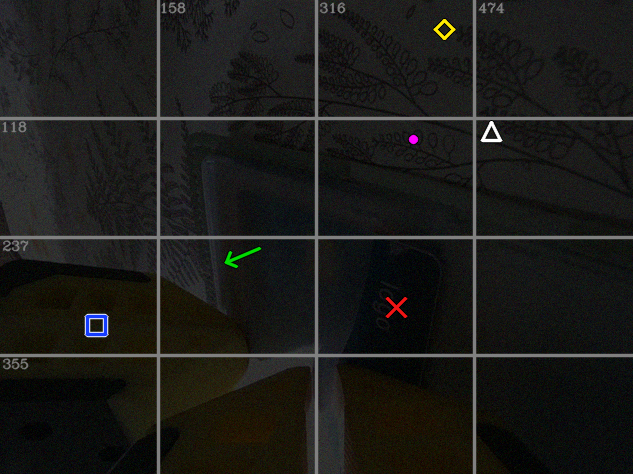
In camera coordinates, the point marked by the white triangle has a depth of 6.5 cm.
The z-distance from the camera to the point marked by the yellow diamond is 6.5 cm.
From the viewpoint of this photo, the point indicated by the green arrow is 12.2 cm away.
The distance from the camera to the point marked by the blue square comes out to 9.9 cm.
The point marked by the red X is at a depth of 7.8 cm.
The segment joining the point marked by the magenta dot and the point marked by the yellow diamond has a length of 1.9 cm.
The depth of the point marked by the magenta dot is 7.5 cm.
